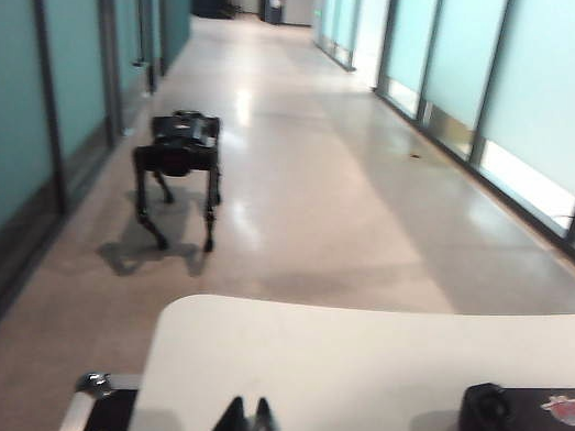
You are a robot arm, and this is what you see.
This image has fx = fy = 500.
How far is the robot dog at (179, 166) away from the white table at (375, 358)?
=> 1.53 m
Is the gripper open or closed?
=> The gripper's dark fingertips look slightly open, with a small gap between them.
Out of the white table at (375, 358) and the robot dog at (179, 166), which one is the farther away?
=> the robot dog
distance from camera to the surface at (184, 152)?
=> 1.91 m
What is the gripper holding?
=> Nothing.
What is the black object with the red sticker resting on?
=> The white table.
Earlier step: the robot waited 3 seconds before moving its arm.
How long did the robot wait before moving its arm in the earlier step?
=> It waited 3 seconds.
